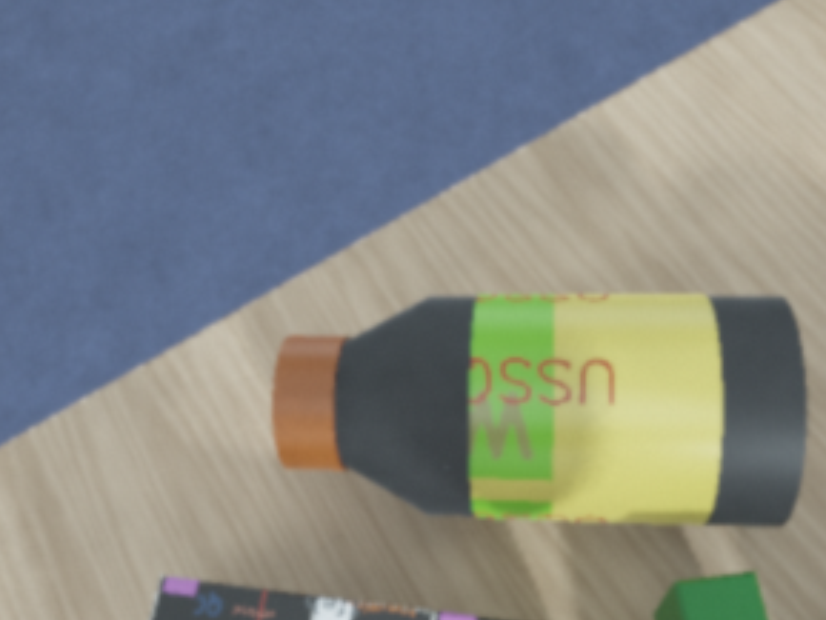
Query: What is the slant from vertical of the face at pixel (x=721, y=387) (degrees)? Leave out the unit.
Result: 78
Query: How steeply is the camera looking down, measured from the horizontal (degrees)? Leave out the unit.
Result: 62
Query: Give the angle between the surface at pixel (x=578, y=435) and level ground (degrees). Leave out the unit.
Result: 34
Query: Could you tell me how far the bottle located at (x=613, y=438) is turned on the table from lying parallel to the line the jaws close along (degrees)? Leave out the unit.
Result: 3
